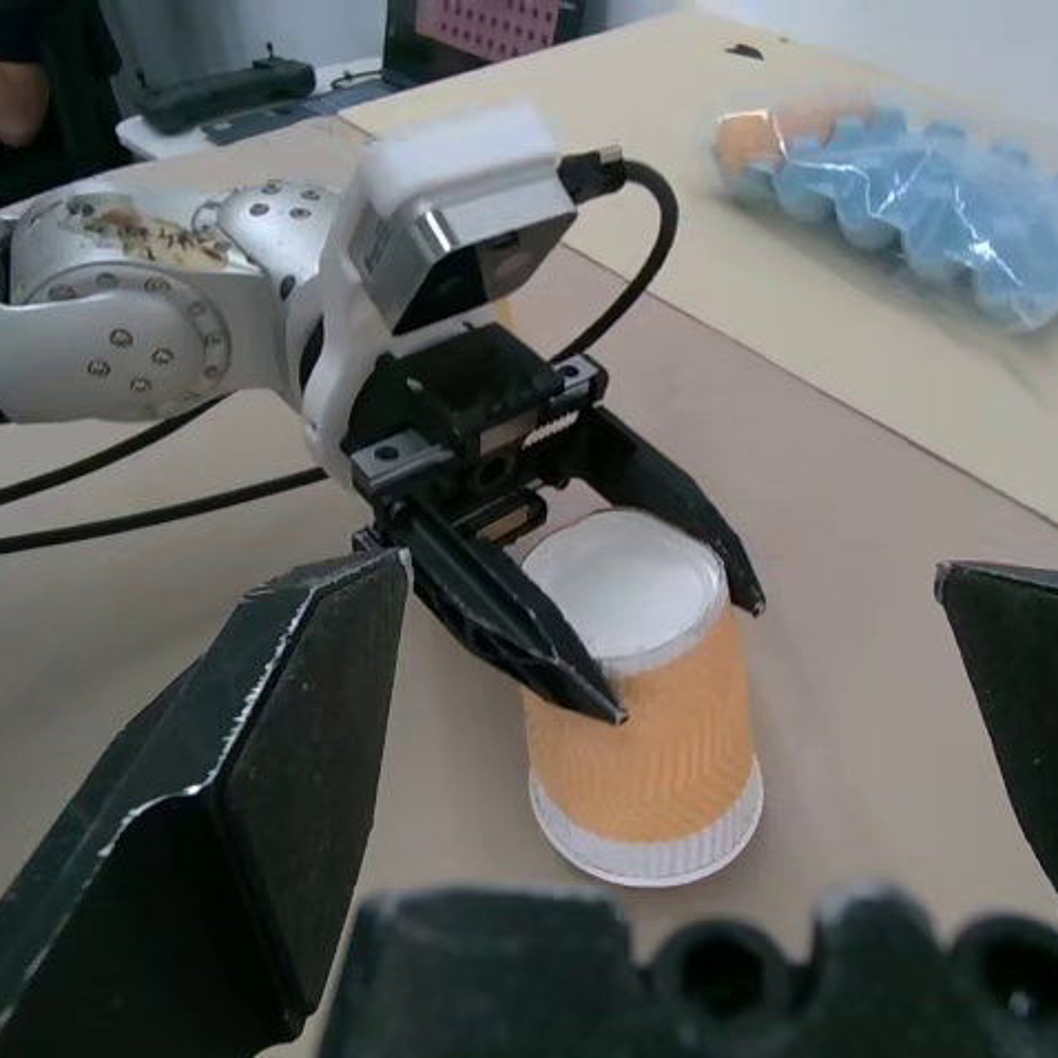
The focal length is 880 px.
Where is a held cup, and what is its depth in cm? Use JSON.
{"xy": [636, 720], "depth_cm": 21.7}
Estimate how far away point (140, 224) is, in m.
0.254
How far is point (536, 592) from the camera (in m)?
0.210
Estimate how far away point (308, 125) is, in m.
0.640
